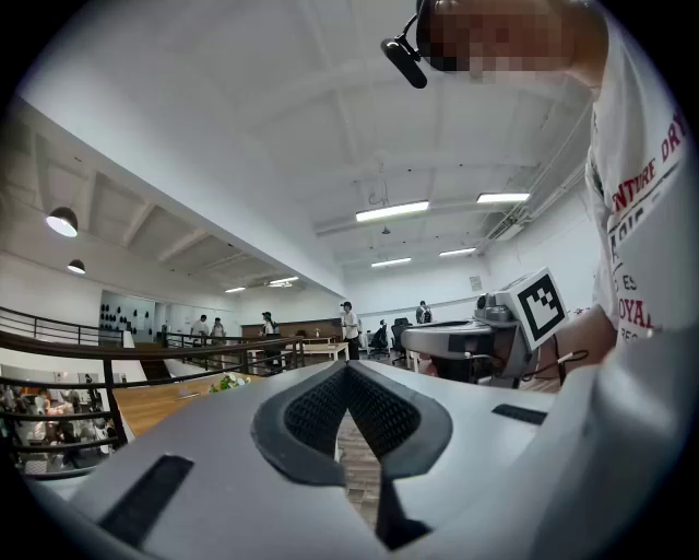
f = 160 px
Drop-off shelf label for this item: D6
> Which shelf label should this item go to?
Shelf D6
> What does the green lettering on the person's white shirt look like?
The large lettering on the shirt is red, not green.
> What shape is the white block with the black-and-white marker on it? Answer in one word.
Cube
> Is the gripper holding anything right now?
No, there is nothing between the gripper's jaws.
> Which of the spot located at (226, 382) and point (499, 276) is the camera farther from?
point (499, 276)
